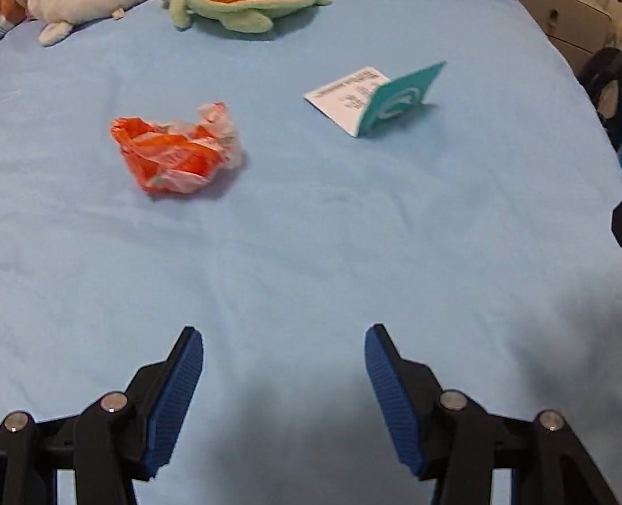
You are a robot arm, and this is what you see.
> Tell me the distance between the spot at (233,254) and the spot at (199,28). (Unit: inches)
13.5
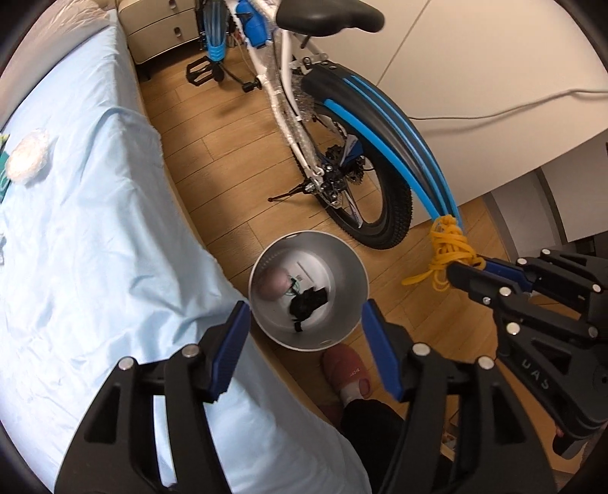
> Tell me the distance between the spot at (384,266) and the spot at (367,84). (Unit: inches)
23.3
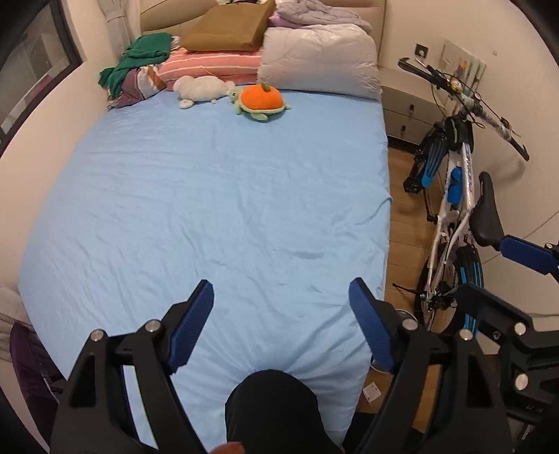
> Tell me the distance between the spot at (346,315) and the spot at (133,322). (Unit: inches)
20.4
